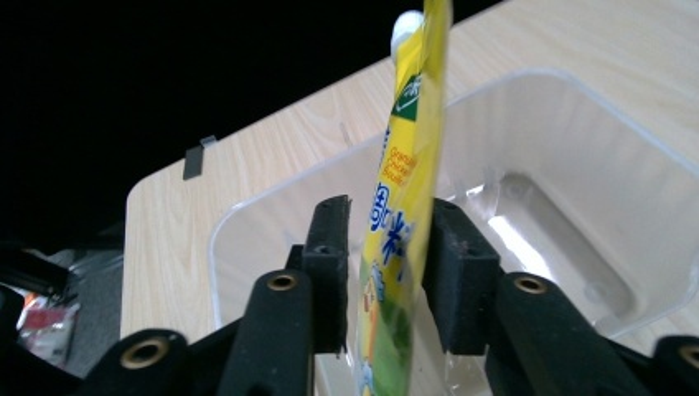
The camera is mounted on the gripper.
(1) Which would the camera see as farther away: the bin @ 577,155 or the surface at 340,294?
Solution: The bin @ 577,155.
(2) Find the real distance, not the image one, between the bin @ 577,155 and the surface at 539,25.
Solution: Around 21.6 centimeters.
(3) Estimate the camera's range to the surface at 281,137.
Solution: Around 38.2 centimeters.
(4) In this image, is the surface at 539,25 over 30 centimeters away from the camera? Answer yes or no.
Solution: Yes.
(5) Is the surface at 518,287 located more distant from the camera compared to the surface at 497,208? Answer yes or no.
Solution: No.
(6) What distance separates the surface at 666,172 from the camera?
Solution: Around 17.2 centimeters.
